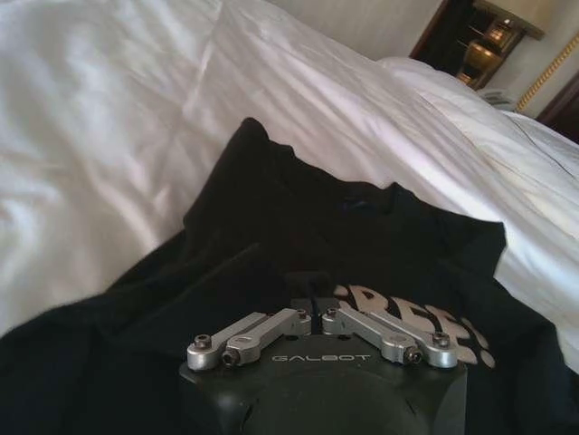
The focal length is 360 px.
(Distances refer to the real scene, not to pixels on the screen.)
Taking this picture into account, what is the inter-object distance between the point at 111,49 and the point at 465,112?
3.128 feet

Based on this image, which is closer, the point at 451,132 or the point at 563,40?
the point at 451,132

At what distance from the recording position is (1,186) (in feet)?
0.698

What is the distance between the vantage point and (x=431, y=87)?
121.5 centimetres

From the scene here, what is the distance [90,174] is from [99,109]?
94mm

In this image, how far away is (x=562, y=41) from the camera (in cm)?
195.3

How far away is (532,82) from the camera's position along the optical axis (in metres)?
2.048

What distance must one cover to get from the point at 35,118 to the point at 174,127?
11.2 cm

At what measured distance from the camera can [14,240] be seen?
189 millimetres

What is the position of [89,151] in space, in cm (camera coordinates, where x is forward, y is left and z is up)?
(27.7, 15.8, 5.5)

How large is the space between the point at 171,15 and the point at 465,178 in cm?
57.5

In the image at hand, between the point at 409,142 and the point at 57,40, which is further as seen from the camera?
the point at 409,142

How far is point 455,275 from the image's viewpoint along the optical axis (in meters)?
0.342

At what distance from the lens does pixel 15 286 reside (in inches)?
6.76

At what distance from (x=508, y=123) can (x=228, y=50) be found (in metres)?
0.799

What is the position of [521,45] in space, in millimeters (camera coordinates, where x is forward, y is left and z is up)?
(2202, -1427, 1096)

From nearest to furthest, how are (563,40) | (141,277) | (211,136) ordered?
(141,277) → (211,136) → (563,40)

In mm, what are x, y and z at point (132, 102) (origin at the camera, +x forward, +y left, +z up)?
(347, 156, 117)

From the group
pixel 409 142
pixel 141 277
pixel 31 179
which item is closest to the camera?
pixel 141 277

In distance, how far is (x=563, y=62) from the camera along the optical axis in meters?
1.905

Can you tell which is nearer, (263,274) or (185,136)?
(263,274)

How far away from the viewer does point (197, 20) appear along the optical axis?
642mm

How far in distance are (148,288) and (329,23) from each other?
3.442m
